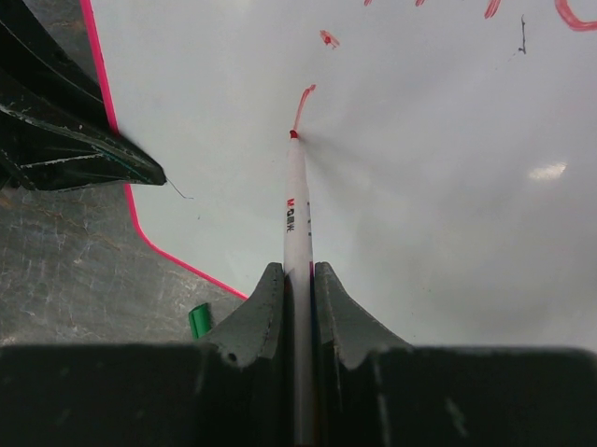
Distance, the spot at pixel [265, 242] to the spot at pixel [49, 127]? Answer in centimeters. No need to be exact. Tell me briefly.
13 cm

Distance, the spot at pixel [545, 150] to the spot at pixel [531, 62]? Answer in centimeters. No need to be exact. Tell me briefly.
3 cm

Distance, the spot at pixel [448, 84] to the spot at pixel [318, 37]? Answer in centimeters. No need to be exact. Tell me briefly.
5 cm

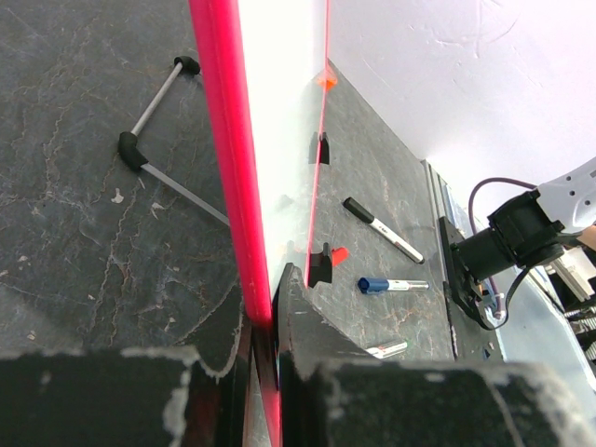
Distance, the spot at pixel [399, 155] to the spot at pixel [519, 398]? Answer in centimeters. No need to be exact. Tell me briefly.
73 cm

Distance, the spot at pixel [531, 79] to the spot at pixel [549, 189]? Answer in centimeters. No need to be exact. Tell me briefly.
33 cm

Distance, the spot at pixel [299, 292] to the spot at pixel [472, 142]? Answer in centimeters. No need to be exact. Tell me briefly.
81 cm

